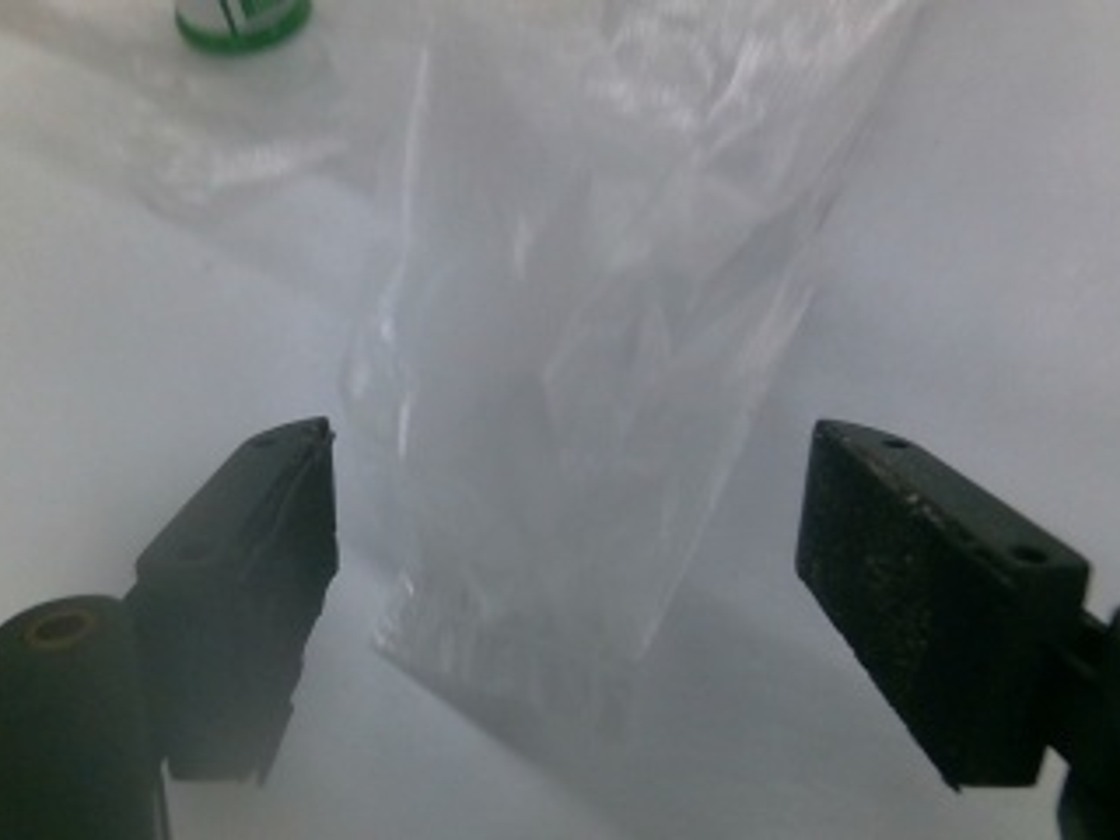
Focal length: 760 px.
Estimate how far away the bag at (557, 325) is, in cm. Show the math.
True size ≈ 8.7 cm
Endpoints: (371, 293), (771, 363)
Size in the image = √((771 − 371)² + (363 − 293)²) = 406 px
Depth = focal length × true size ÷ size in the image = 760 × 8.7 ÷ 406 = 16.3 cm
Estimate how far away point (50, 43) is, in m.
0.218
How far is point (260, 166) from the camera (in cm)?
19.1
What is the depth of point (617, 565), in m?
0.141
